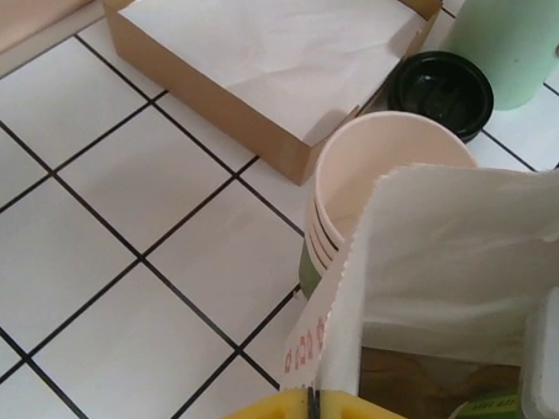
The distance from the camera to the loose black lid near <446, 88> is 44.2 centimeters.
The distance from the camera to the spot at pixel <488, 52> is 42.0 centimeters.
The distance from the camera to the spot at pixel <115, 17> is 39.8 centimeters.
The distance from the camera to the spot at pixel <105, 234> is 37.2 centimeters.
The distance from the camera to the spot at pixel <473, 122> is 42.1 centimeters.
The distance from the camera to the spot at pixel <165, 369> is 33.4 centimeters.
